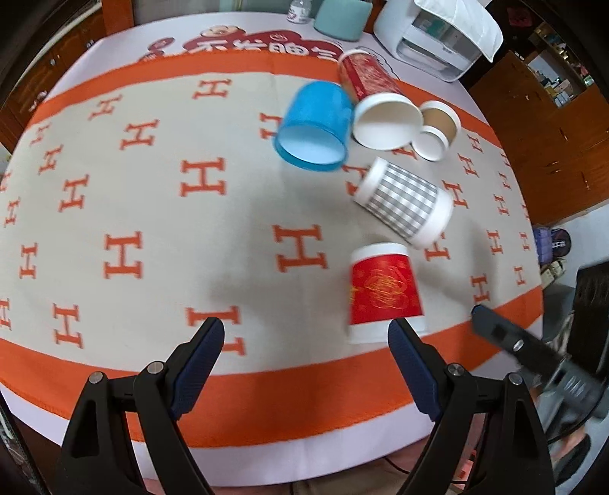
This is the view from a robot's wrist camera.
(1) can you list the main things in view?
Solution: cups, a patterned tablecloth, gripper fingers, a white appliance
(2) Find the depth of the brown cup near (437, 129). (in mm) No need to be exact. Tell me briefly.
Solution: I'd say 258 mm.
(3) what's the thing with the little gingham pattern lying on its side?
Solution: it's a paper cup.
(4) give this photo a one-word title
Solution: cups
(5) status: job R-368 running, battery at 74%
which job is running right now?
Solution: job R-368
